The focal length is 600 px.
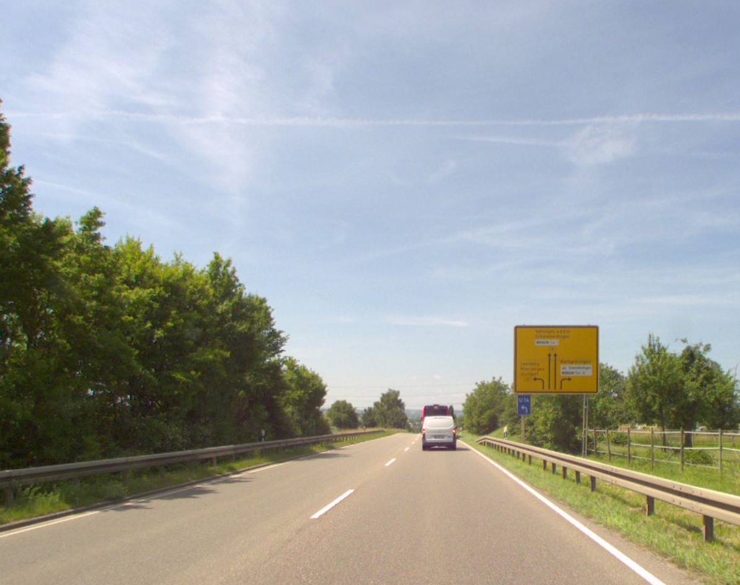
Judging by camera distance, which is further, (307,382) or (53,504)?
(307,382)

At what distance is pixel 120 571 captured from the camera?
248 inches

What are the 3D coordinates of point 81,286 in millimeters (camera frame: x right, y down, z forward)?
(-7233, 14, 16593)

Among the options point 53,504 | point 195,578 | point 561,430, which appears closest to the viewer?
point 195,578

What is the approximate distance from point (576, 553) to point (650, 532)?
1.16 metres

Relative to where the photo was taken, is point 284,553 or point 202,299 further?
point 202,299

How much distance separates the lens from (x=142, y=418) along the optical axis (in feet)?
86.9

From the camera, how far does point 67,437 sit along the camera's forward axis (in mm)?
17566

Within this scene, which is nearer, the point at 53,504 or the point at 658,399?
the point at 53,504

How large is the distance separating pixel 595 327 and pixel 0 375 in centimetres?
2158

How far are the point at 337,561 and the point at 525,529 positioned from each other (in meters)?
2.94

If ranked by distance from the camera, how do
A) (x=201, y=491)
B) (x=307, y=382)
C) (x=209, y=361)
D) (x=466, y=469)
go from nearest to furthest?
1. (x=201, y=491)
2. (x=466, y=469)
3. (x=209, y=361)
4. (x=307, y=382)

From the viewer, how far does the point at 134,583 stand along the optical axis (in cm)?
576

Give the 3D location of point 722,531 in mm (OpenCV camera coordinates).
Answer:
(4699, 3069, 7113)

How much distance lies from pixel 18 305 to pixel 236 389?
16913 millimetres

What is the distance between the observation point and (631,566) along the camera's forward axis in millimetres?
5556

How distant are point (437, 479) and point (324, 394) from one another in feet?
117

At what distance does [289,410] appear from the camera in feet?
139

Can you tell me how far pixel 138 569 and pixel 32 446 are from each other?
41.3 feet

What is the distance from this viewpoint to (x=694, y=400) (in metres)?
27.2

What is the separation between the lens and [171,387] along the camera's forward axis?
23257 millimetres

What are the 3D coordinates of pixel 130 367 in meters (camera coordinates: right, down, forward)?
(-7.31, 2.41, 19.51)

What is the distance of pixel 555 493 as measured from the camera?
36.6 ft
